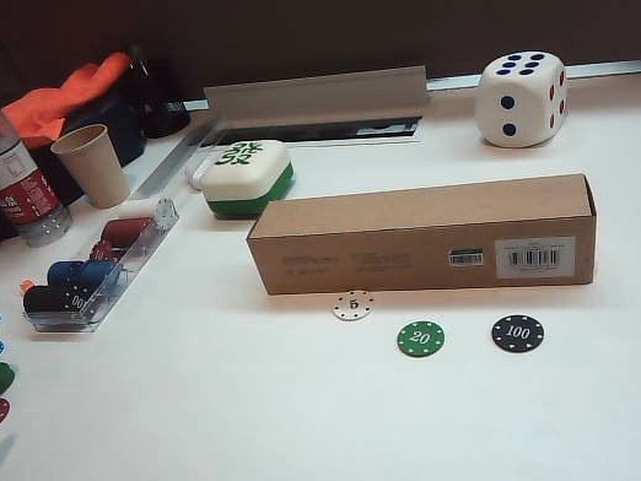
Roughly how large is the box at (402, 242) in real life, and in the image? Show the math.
Physical size ≈ 29.0 cm
Edges: (253, 255), (595, 227)
Apparent size = √((595 - 253)² + (255 - 227)²) = 343 px
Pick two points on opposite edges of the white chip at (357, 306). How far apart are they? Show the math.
Physical size ≈ 3.7 cm
Edges: (333, 306), (372, 306)
Apparent size = 372 - 333 = 39 px
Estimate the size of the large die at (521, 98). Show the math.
Physical size ≈ 10.9 cm
Edges: (521, 52), (521, 146)
Apparent size = 146 - 52 = 94 px
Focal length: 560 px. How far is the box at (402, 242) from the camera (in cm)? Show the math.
Distance from the camera = focal length · physical size / apparent size = 560 · 29.0 / 343 = 47.3 cm
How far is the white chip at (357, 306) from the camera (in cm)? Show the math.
Distance from the camera = focal length · physical size / apparent size = 560 · 3.7 / 39 = 53.1 cm
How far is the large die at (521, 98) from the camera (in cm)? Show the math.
Distance from the camera = focal length · physical size / apparent size = 560 · 10.9 / 94 = 64.9 cm
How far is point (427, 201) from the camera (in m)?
0.488
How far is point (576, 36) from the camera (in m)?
0.717
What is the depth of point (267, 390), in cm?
45.2
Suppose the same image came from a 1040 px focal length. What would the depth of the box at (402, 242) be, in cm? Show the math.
Distance from the camera = focal length · physical size / apparent size = 1040 · 29.0 / 343 = 87.9 cm
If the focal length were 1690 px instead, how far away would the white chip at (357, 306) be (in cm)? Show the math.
Distance from the camera = focal length · physical size / apparent size = 1690 · 3.7 / 39 = 160.3 cm
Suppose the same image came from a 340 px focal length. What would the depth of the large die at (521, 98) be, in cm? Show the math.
Distance from the camera = focal length · physical size / apparent size = 340 · 10.9 / 94 = 39.4 cm
